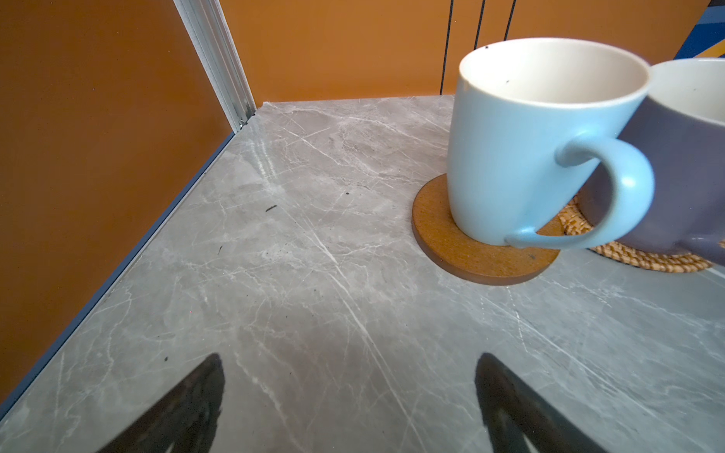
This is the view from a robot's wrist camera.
<question>What is the depth value of the surface at (x=210, y=201) in millimeters?</question>
<answer>275mm</answer>
<question>What is the depth value of the surface at (x=63, y=139) in millimeters?</question>
<answer>211mm</answer>
<question>What is the depth value of the surface at (x=638, y=368) in millimeters?</question>
<answer>152mm</answer>
